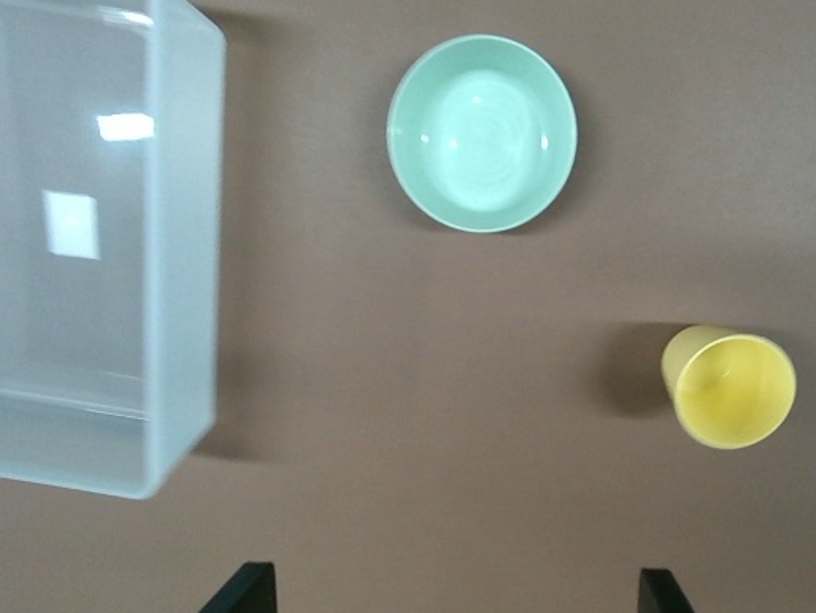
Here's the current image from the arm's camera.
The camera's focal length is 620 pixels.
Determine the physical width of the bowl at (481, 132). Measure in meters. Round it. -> 0.12 m.
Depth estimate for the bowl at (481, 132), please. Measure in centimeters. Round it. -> 43 cm.
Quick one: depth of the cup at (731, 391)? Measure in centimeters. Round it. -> 46 cm.
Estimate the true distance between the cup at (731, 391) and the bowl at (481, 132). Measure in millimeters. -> 262 mm.
